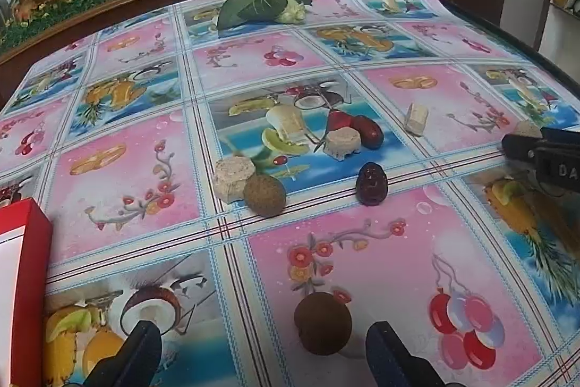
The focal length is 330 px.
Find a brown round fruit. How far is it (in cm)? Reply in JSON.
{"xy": [321, 318], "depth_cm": 12.5}
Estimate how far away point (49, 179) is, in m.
0.236
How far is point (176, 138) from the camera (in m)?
0.238
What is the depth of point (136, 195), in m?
0.207
